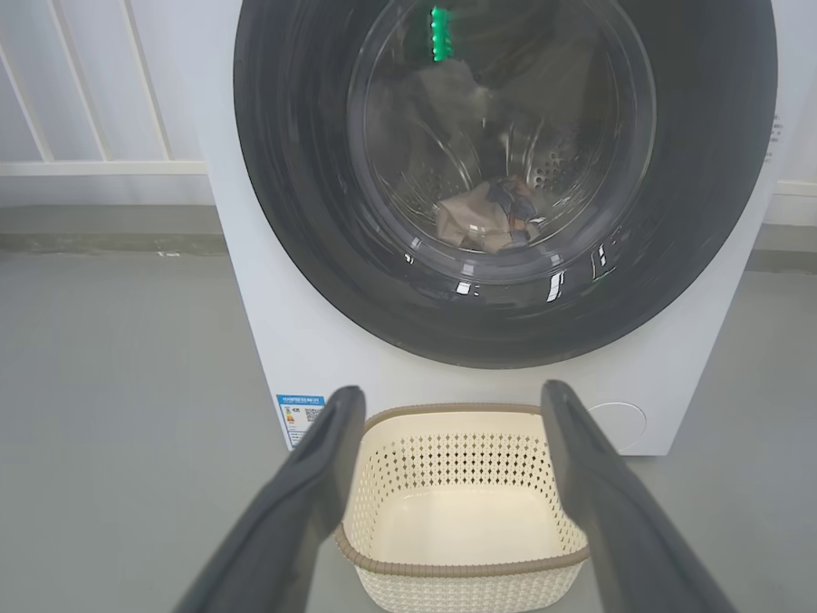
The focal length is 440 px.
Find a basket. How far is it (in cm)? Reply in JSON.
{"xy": [459, 538], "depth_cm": 54.8}
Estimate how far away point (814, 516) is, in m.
0.569
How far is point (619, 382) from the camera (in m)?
0.561
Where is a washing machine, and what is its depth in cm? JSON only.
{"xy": [495, 161], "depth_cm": 50.6}
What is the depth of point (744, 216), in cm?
45.2
